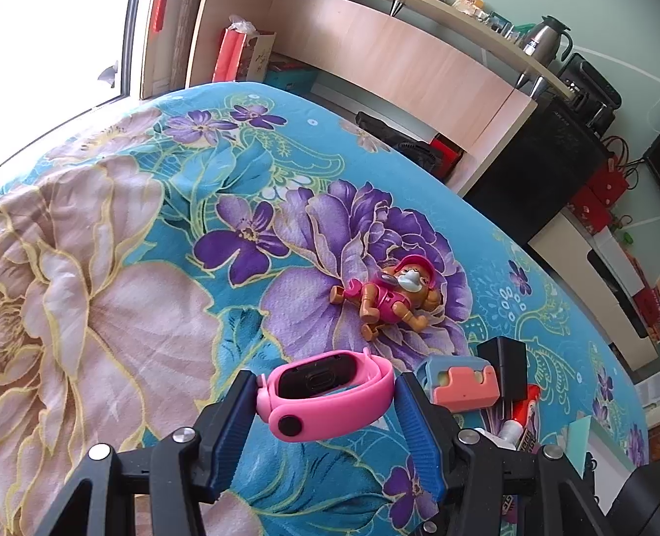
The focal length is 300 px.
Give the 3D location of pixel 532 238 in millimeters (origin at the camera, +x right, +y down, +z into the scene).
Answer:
(906, -153, 1136)

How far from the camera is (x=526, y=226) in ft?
3.62

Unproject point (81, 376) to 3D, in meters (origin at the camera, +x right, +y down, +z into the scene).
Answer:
(-0.135, 0.055, 0.114)

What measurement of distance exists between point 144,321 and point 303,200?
0.16 meters

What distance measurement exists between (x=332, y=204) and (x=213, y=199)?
0.11 meters

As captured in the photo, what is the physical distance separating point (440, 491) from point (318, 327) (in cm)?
13.9

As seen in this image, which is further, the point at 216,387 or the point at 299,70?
the point at 299,70

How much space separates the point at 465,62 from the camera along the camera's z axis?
0.95m

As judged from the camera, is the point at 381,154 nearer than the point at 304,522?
No

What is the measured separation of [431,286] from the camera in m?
0.21

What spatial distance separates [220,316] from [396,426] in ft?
0.42

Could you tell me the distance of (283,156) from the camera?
28.6cm

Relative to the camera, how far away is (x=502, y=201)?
1.10 meters

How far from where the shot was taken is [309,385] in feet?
0.39

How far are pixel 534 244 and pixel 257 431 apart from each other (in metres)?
1.41

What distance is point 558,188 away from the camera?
3.041 feet

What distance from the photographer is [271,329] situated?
7.00 inches

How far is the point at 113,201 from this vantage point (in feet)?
0.57

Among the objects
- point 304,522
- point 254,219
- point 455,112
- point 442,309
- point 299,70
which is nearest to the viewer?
point 304,522

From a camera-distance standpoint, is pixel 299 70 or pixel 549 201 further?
pixel 299 70

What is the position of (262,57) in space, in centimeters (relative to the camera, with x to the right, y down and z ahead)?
(-27.8, -91.0, 104.0)

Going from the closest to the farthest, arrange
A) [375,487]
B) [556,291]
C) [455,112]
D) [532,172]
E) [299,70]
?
[375,487], [556,291], [532,172], [455,112], [299,70]

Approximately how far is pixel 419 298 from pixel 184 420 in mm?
168
